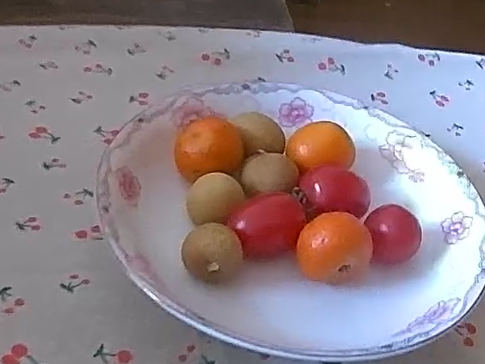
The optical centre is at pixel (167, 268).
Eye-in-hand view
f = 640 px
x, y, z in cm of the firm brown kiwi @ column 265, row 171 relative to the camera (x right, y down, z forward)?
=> (5.0, -4.3, 30.2)
